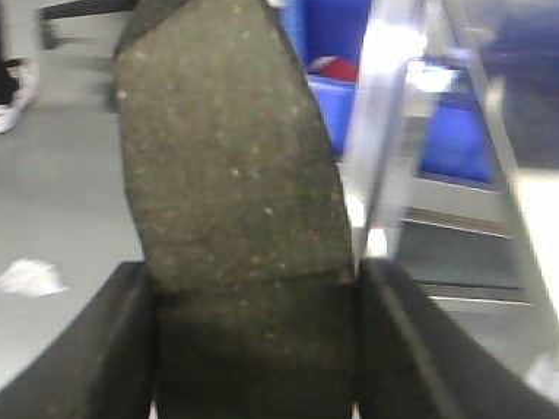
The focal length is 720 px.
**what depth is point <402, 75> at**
It's about 38.5 in away.

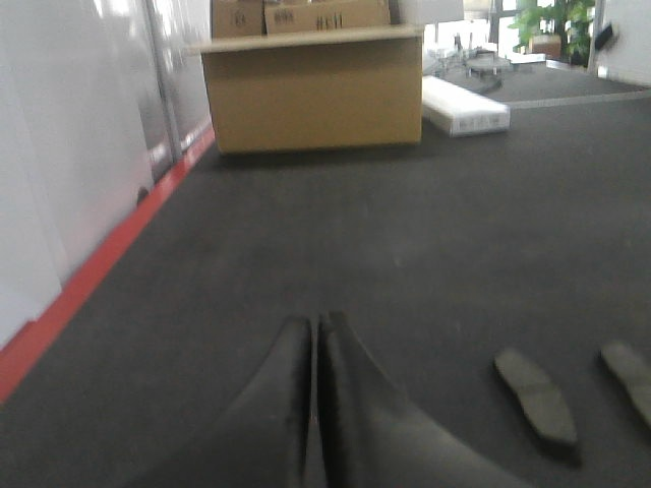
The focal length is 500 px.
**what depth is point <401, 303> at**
It's about 21.1 in away.

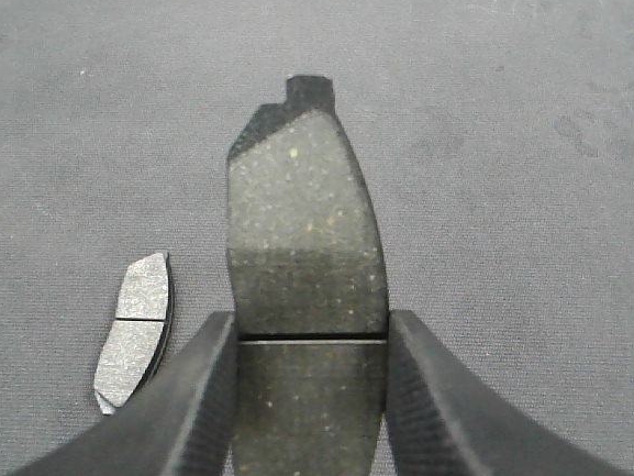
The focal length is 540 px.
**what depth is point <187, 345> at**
It's about 3.8 in away.

